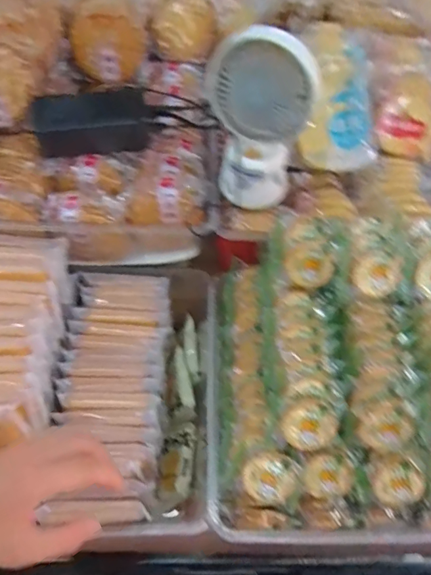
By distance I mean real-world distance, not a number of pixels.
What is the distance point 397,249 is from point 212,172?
0.239 metres

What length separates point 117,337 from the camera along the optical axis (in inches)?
20.51

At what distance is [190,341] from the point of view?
1.949 feet

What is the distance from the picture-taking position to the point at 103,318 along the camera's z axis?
532 mm

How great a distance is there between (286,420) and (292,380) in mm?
37

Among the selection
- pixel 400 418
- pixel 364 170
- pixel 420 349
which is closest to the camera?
pixel 400 418

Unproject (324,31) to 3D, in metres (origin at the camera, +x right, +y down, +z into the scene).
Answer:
(0.149, -0.349, 0.601)

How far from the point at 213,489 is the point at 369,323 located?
23.1cm

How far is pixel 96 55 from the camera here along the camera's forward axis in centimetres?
56.8

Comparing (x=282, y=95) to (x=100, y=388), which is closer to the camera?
(x=282, y=95)

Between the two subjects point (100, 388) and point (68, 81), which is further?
point (68, 81)

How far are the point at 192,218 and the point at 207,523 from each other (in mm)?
315

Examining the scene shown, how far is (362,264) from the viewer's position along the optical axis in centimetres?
44.8

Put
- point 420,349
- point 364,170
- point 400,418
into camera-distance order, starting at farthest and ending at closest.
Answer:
point 364,170 → point 420,349 → point 400,418

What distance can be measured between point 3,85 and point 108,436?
0.419 metres

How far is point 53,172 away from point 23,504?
0.377m

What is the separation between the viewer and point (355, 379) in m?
0.429

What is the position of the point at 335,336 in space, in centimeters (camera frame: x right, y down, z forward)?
(12.2, 5.0, 44.9)

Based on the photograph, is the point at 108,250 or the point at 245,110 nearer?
the point at 245,110

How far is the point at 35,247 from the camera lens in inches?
19.54

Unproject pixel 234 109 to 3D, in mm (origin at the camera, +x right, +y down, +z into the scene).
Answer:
(19, -179, 444)

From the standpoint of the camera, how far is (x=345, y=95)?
540mm

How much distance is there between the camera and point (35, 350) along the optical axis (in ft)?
1.438
